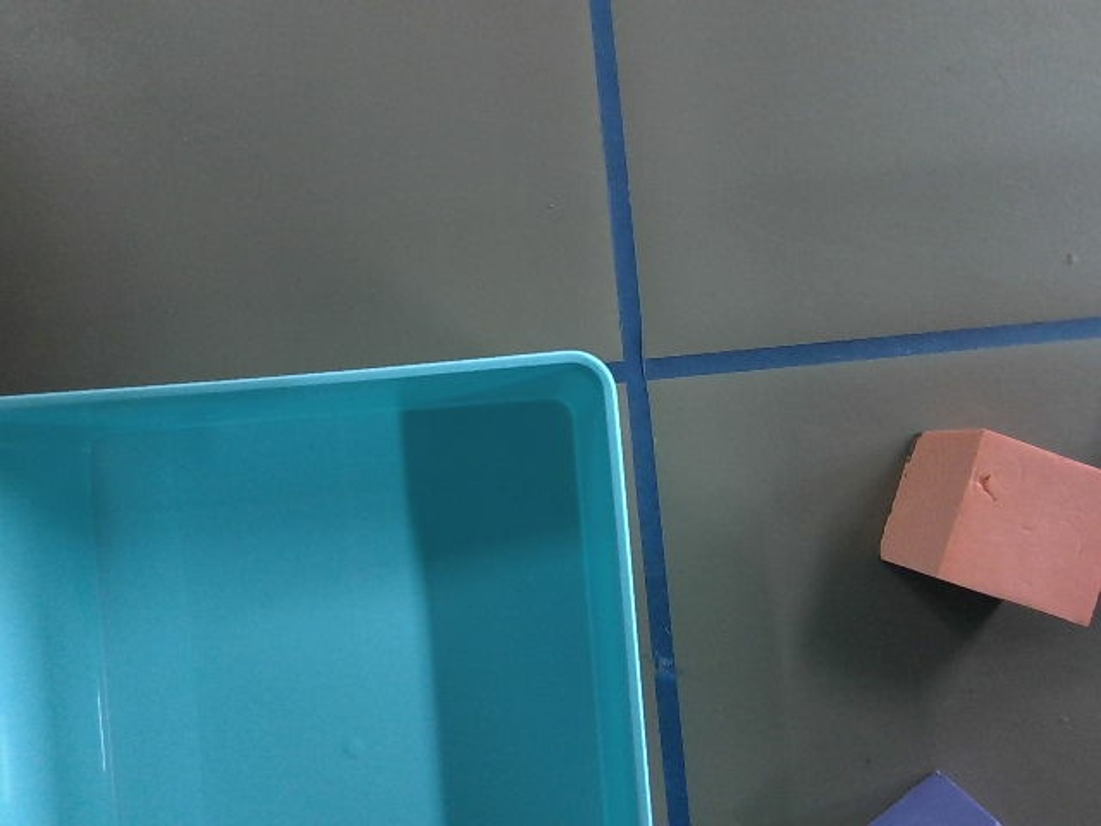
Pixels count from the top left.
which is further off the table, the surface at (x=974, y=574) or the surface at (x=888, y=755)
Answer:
The surface at (x=974, y=574) is higher.
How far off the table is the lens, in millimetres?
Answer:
The camera is at 367mm.
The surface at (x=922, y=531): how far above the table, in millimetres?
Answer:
Its height is 36mm.
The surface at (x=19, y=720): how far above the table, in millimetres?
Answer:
Its height is 29mm.
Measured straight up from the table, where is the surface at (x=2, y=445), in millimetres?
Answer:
Its height is 43mm.
